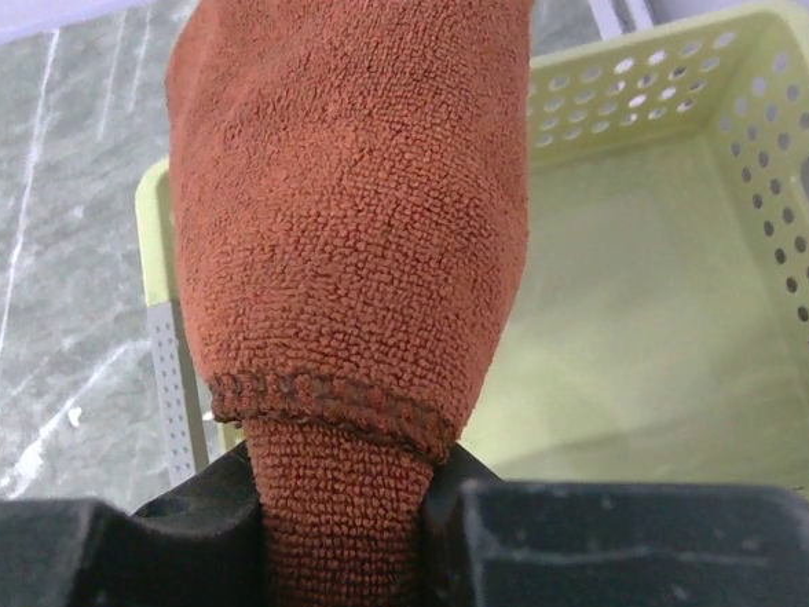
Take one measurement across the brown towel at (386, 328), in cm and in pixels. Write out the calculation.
Physical size ≈ 4.9 cm
Opposite edges: (186, 328), (501, 328)
Size in pixels = 501 − 186 = 315 px
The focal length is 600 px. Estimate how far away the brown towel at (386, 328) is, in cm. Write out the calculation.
Depth = focal length × physical size ÷ size in pixels = 600 × 4.9 ÷ 315 = 9.3 cm
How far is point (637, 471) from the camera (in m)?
0.287
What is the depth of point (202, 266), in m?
0.092
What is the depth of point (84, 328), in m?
0.337
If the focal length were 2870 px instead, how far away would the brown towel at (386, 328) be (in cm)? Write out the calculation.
Depth = focal length × physical size ÷ size in pixels = 2870 × 4.9 ÷ 315 = 44.6 cm
